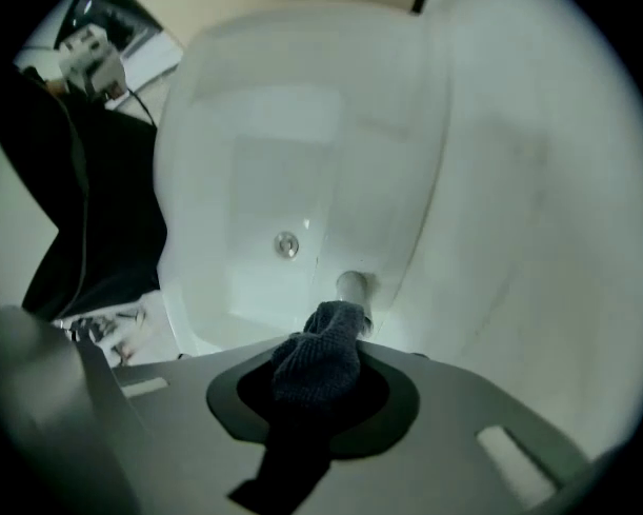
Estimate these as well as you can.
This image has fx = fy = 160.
(1) Which is at a greater distance from the camera, pixel (450, 160) or the chrome faucet at pixel (352, 289)?
Solution: chrome faucet at pixel (352, 289)
(2) Which is at a greater distance from the camera, pixel (441, 174) or pixel (265, 178)?
Solution: pixel (265, 178)
(3) Which is at a greater distance from the camera, pixel (277, 261) or pixel (246, 351)?
Solution: pixel (277, 261)
(4) Which is at a greater distance from the camera, pixel (268, 179) or pixel (282, 271)?
Solution: pixel (282, 271)
(5) Estimate the distance that separates the chrome faucet at pixel (352, 289) and pixel (265, 178). I need it in cm.
Solution: 22.4
